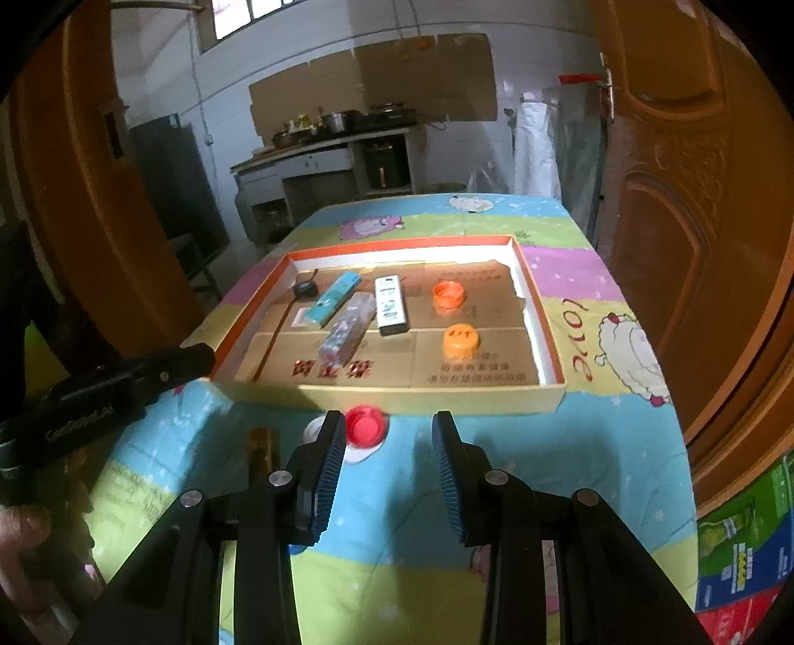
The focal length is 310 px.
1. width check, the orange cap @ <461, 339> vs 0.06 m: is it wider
no
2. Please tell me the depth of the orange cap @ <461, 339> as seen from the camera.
It's roughly 9.8 in from the lens.
